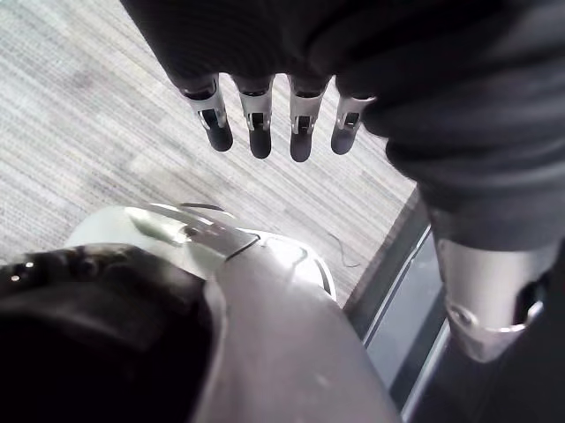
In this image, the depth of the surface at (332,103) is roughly 0.603 m.
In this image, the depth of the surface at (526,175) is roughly 0.055 m.
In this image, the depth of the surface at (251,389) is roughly 0.080 m.
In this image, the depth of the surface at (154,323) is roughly 0.099 m.
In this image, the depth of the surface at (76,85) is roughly 0.493 m.
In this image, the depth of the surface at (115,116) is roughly 0.509 m.
